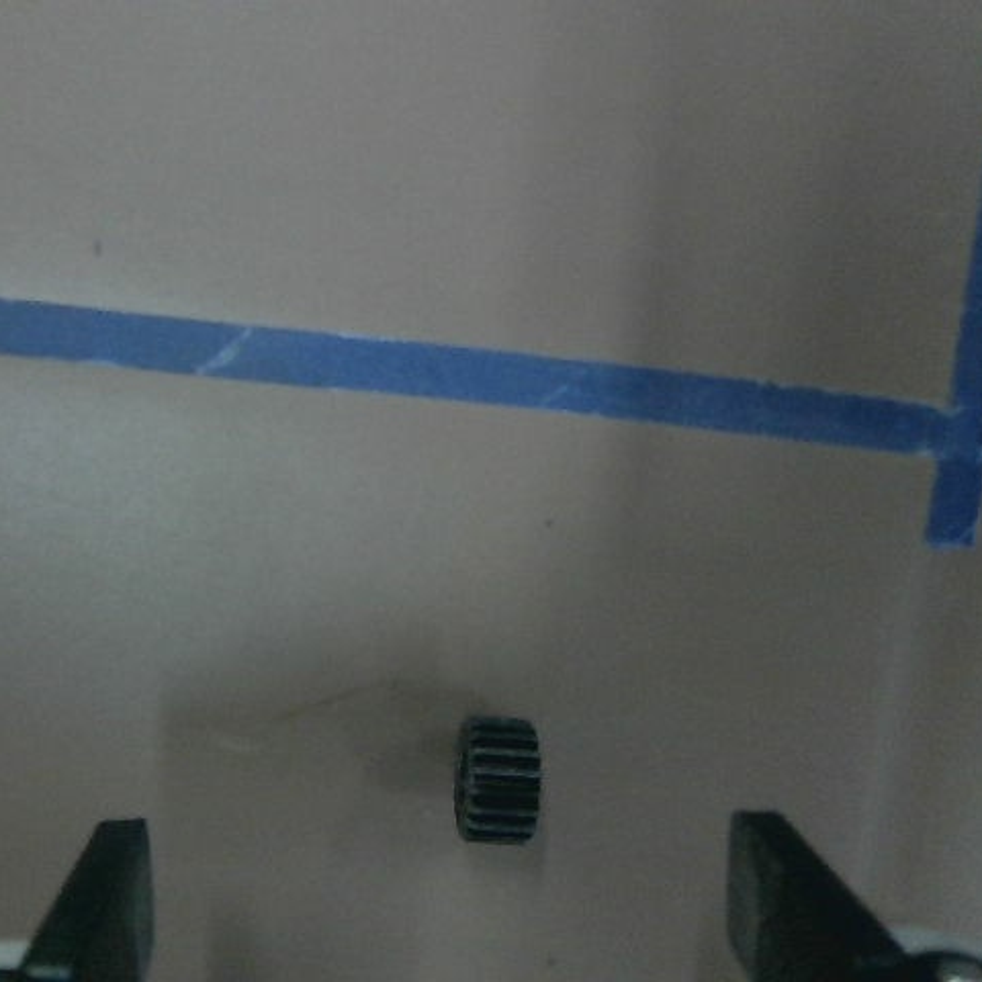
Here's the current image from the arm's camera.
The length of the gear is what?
2 cm
